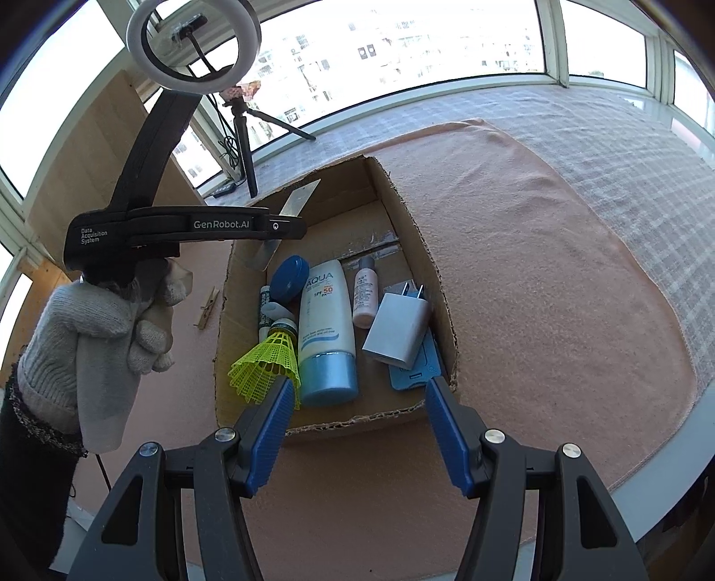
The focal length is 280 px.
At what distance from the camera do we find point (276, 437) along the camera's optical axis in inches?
3.47

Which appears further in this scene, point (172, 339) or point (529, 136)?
point (529, 136)

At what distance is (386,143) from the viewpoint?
38.5 cm

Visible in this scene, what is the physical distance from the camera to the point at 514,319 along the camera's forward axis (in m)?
0.197

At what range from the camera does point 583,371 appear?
0.156 metres

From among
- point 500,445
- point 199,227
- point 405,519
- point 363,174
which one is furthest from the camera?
point 363,174

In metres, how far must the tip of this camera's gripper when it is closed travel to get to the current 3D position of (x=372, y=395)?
0.079

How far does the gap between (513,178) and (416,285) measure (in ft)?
0.645

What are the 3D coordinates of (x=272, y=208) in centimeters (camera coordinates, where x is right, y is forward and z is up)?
(-10.2, 30.1, 12.1)

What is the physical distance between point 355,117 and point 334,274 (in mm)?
457

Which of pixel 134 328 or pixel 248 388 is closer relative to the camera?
pixel 134 328

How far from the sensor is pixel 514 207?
24.9 centimetres

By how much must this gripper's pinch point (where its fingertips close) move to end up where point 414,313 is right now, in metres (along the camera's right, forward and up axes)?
(0.037, 0.056, 0.034)

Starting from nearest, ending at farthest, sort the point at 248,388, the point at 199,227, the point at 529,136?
1. the point at 199,227
2. the point at 248,388
3. the point at 529,136

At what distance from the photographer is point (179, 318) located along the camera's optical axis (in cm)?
34.7

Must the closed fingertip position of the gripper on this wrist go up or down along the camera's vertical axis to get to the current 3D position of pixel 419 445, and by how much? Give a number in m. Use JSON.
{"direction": "down", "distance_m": 0.060}

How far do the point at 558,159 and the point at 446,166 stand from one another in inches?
6.86

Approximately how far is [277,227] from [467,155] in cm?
29.2

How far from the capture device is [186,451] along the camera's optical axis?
0.068 meters

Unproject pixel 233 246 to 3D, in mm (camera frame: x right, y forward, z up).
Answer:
(-131, 262, 66)

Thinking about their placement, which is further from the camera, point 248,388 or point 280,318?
point 280,318

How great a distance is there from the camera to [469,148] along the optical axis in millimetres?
324

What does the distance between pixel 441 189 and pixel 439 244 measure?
9.0 cm

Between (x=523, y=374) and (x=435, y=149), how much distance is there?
32.8 centimetres

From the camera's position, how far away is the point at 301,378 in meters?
0.187

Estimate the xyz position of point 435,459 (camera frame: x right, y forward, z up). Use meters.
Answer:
(0.053, 0.168, -0.105)

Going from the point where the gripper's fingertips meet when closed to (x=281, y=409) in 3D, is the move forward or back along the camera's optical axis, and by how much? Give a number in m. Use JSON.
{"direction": "back", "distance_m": 0.031}
